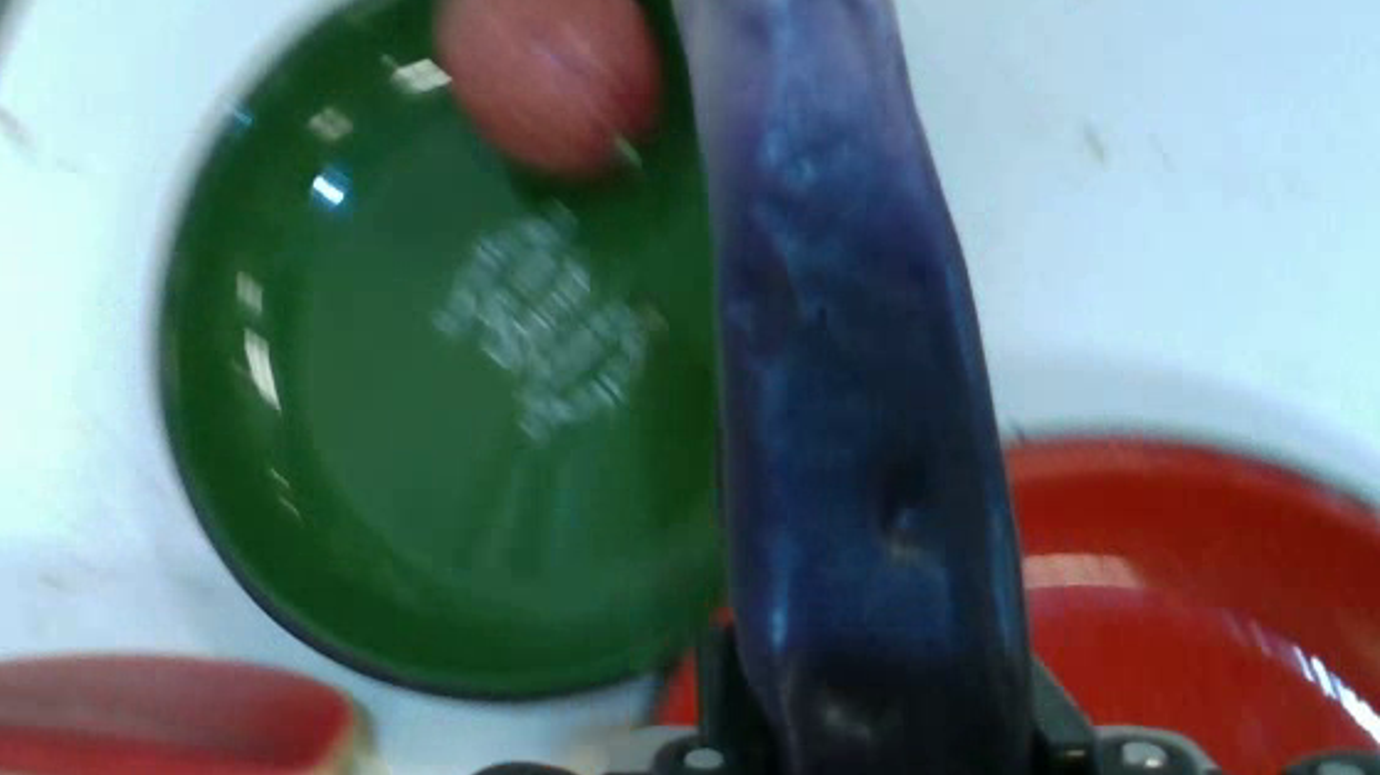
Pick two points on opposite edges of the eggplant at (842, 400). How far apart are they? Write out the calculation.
Actual span ~ 2.8 cm
Opposite edges: (722, 412), (988, 386)
Apparent span = sqrt((988 - 722)**2 + (412 - 386)**2) = 267 px
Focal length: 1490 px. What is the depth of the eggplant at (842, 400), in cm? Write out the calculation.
Depth = focal length * actual span / apparent span = 1490 * 2.8 / 267 = 15.6 cm
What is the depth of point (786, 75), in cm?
16.2
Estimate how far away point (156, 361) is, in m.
0.449
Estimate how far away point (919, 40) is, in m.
0.445
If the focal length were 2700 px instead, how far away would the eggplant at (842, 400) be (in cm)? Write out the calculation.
Depth = focal length * actual span / apparent span = 2700 * 2.8 / 267 = 28.3 cm
